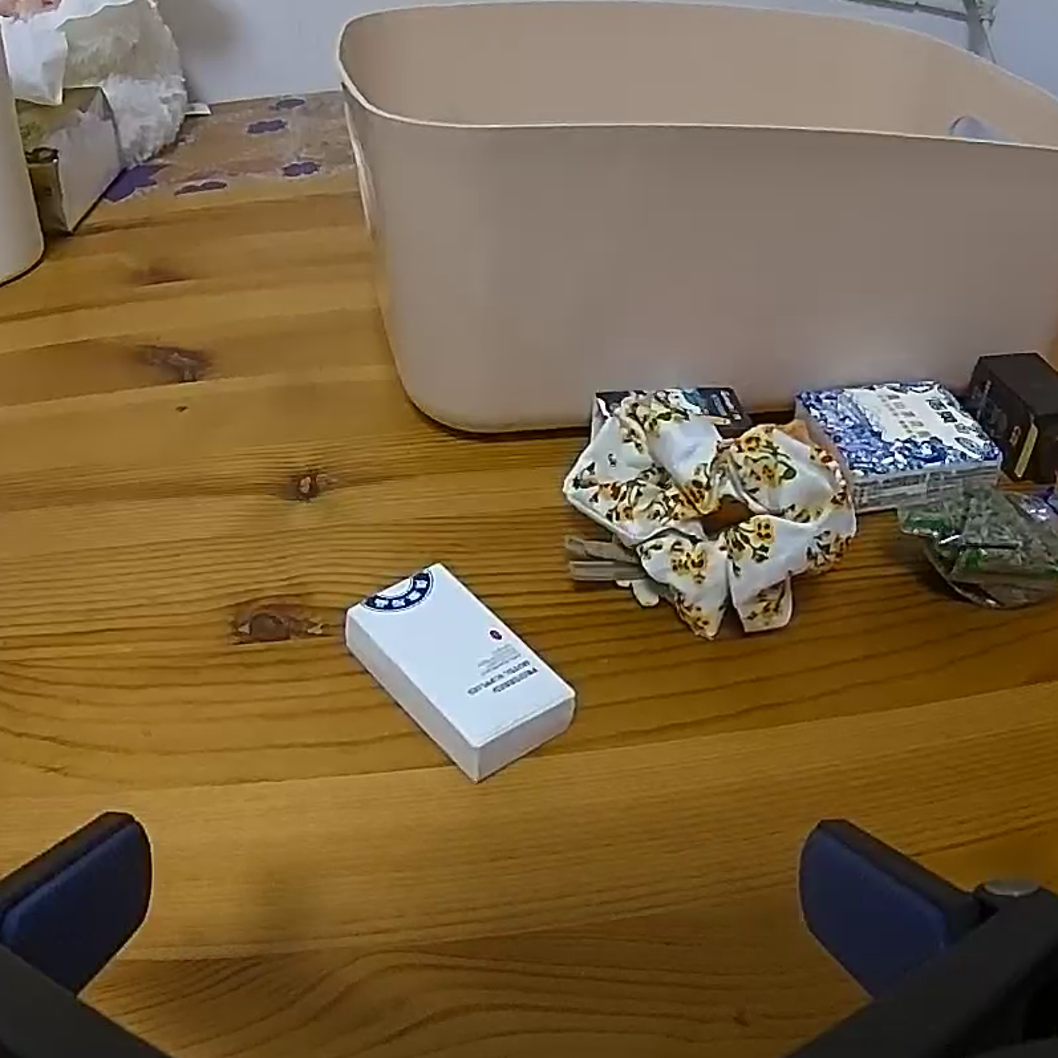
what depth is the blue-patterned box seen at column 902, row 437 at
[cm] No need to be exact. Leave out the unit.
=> 31
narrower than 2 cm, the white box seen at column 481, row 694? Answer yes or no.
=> no
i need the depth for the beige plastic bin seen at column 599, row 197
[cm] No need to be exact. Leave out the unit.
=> 27
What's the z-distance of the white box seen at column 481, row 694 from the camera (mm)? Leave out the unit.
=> 242
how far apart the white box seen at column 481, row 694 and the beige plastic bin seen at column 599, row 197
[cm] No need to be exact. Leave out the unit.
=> 15
